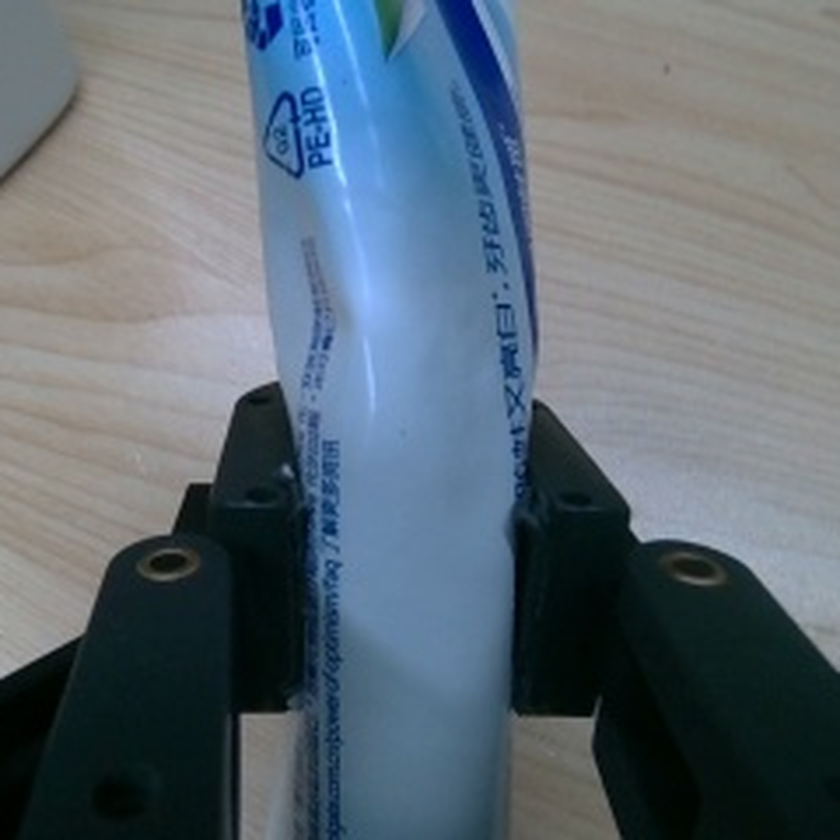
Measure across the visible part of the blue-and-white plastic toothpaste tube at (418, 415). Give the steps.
Actual size ~ 2.5 cm
Edge pixels: (290, 425), (531, 408)
Apparent size = sqrt((531 - 290)**2 + (425 - 408)**2) = 242 px
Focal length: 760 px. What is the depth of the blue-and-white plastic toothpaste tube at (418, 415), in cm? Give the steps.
Distance = focal length * actual size / apparent size = 760 * 2.5 / 242 = 7.9 cm
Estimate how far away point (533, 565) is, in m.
0.079
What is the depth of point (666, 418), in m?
0.179
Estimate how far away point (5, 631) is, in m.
0.172
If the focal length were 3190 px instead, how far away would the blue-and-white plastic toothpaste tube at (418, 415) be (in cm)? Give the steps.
Distance = focal length * actual size / apparent size = 3190 * 2.5 / 242 = 33.0 cm
